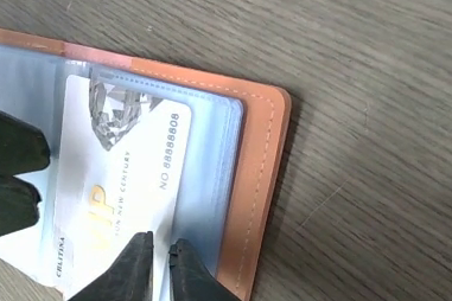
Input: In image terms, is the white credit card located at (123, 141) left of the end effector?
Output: Yes
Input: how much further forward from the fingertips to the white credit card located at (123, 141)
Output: 1.2 in
